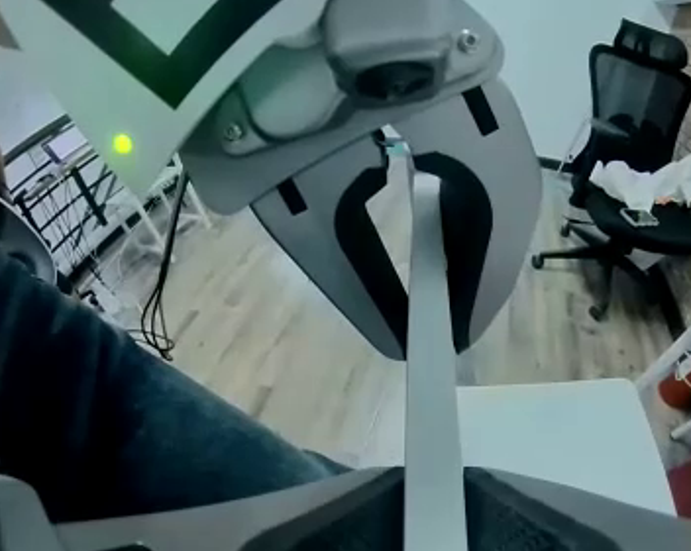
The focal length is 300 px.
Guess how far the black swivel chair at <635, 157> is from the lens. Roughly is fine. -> Approximately 0.86 m.
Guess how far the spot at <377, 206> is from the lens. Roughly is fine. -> Approximately 1.81 m.
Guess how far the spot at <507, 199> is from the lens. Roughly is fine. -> Approximately 0.09 m.
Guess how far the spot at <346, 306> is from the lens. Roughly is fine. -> Approximately 0.12 m.
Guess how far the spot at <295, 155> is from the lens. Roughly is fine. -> Approximately 0.10 m.
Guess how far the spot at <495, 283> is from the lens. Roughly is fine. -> Approximately 0.11 m.
